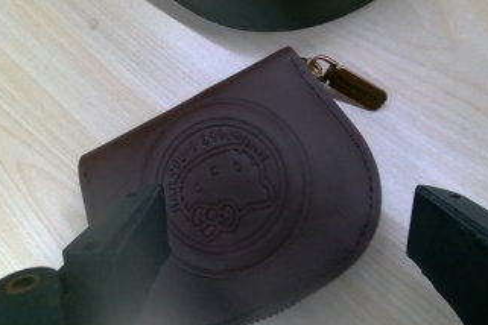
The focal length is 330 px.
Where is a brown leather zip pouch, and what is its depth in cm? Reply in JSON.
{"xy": [254, 154], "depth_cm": 11.8}
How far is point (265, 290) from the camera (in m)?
0.112
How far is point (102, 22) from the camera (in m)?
0.168
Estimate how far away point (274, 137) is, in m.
0.117
